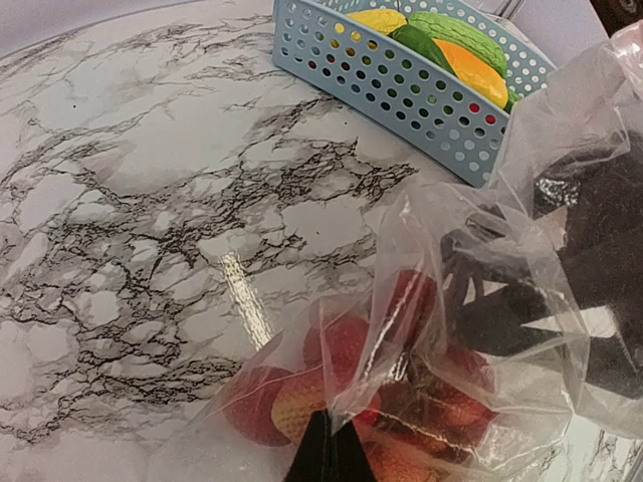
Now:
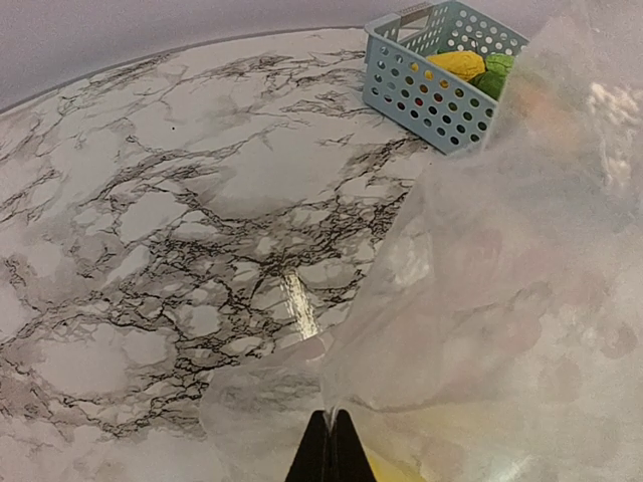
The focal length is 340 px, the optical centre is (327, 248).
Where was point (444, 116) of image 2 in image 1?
[359, 73]
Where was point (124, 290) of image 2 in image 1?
[24, 283]
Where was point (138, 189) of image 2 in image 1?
[37, 173]
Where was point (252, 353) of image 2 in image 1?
[154, 340]
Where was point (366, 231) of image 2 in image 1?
[272, 197]
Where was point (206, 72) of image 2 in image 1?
[112, 46]
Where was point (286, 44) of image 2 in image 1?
[197, 12]
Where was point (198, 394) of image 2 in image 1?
[103, 389]
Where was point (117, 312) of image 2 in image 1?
[18, 308]
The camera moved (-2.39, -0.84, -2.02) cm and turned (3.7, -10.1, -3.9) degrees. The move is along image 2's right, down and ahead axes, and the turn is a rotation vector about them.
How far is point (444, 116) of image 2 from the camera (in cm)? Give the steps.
Match in image 1: (359, 73)
Lens distortion: too large to triangulate
Depth ≈ 27.3 cm
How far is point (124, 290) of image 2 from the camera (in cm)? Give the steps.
Match in image 1: (24, 283)
Lens distortion: too large to triangulate
Depth ≈ 21.1 cm
